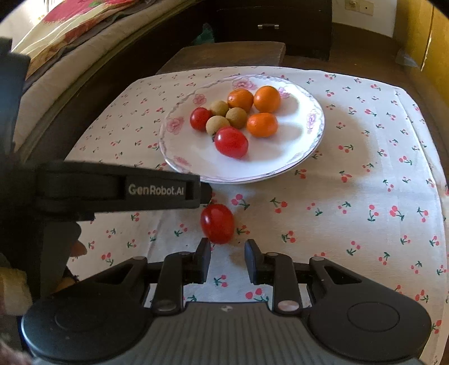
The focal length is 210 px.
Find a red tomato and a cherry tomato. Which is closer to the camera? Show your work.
Red tomato: pixel (200, 116), depth ≈ 23.2 cm
Cherry tomato: pixel (217, 219), depth ≈ 16.9 cm
Depths: 16.9 < 23.2
Answer: cherry tomato
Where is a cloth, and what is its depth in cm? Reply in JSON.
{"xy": [365, 204], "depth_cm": 16.8}
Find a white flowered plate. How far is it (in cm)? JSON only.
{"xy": [187, 150], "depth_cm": 23.1}
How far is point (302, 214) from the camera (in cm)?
17.9
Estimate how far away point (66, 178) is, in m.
0.059
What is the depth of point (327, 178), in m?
0.190
